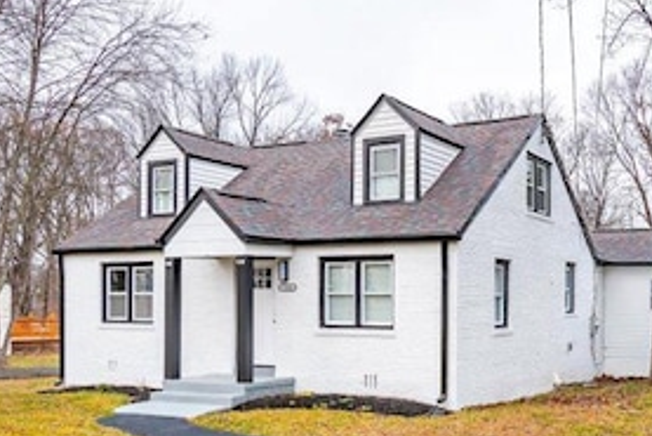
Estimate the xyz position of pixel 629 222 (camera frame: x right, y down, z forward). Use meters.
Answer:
(15.67, 0.21, 39.66)

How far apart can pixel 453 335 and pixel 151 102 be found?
1914cm

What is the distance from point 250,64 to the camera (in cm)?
4788

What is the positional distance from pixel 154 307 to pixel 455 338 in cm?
716

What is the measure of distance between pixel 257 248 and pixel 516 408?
5.69 metres

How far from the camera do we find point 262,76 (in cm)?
4751

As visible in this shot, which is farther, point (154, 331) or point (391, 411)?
point (154, 331)

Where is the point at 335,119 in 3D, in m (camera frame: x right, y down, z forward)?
(0.41, -3.01, 25.62)

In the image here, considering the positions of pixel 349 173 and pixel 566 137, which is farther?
pixel 566 137

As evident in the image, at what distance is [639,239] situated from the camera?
2267cm

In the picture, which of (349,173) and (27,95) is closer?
(349,173)

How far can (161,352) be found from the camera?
17.7 metres

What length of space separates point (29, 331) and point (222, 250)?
24.7 metres

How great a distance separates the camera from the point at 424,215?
1503 centimetres

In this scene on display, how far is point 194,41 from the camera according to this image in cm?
2612

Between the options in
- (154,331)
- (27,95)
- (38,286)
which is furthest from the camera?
(38,286)

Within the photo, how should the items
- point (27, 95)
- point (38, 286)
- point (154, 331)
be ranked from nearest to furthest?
point (154, 331)
point (27, 95)
point (38, 286)

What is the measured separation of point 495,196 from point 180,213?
254 inches

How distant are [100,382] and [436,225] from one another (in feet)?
29.1

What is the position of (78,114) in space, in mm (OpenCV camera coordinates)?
(-7526, -3098, 26806)

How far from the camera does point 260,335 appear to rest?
16.3 meters

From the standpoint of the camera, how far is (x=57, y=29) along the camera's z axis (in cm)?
2578

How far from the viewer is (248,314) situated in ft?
51.0
